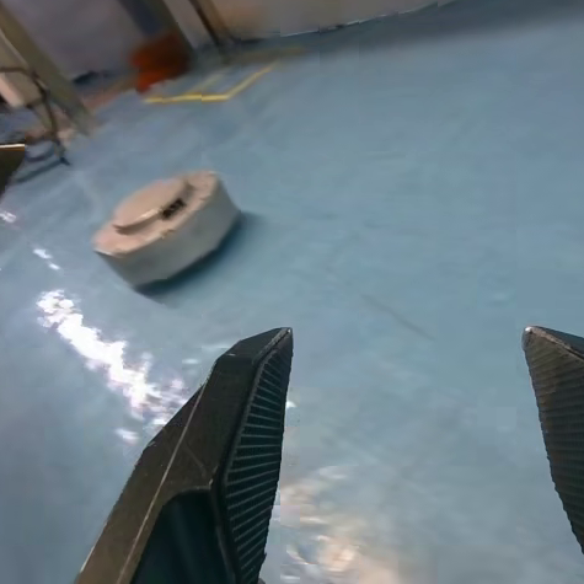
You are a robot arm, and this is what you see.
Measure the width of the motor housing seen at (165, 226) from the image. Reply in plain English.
The physical width of the motor housing seen at (165, 226) comes out to 9.2 centimeters.
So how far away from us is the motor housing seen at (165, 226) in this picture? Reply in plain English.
Seen from the camera, the motor housing seen at (165, 226) lies at a depth of 30.6 centimeters.
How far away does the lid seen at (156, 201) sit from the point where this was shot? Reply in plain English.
The lid seen at (156, 201) has a depth from the camera of 32.4 centimeters.
